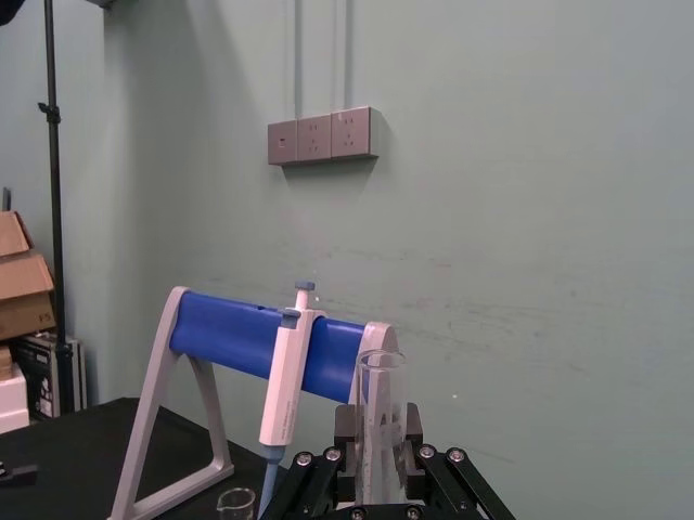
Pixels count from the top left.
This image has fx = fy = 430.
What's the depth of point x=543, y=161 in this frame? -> 0.646 meters
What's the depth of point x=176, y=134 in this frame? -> 1.188 meters
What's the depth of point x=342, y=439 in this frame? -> 0.151 meters
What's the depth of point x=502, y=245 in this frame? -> 0.690 meters
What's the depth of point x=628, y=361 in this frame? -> 0.598 meters
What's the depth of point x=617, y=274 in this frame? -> 0.599 meters
